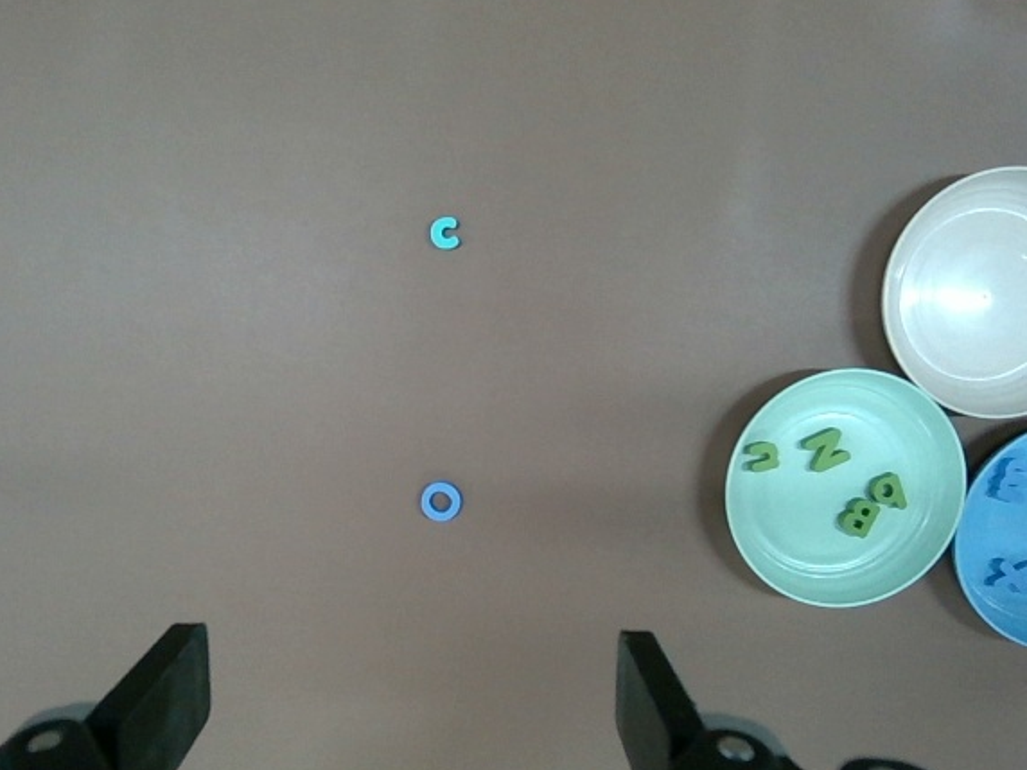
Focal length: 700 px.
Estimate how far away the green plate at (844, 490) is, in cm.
56.5
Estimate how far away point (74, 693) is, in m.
0.597
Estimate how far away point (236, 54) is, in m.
0.543
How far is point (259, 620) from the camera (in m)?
0.592
